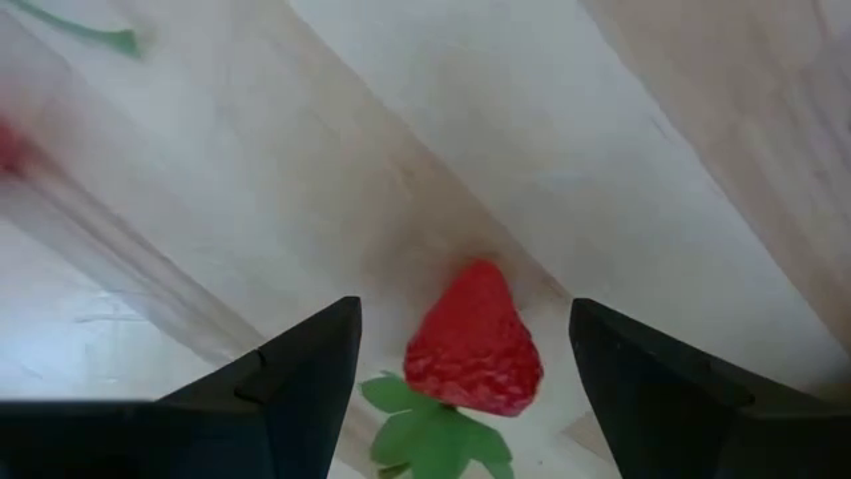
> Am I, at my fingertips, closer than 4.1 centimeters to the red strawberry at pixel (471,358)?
yes
